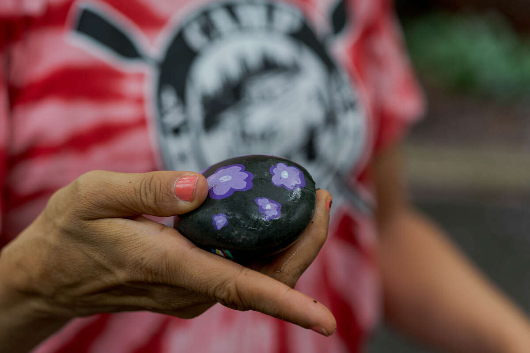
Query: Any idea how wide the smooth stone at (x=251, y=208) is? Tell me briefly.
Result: Probably around 6.4 cm.
